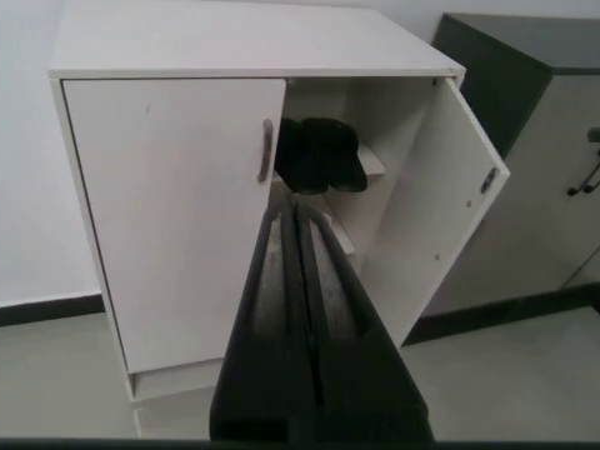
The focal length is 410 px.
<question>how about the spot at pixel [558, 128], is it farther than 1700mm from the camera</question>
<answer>no</answer>
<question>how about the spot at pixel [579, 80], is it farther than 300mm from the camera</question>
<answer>yes</answer>
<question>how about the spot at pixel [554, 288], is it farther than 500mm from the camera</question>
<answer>yes</answer>
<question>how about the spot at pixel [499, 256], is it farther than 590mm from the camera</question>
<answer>yes</answer>
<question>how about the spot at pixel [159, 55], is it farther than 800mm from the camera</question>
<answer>no</answer>
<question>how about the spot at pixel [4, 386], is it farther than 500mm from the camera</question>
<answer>yes</answer>
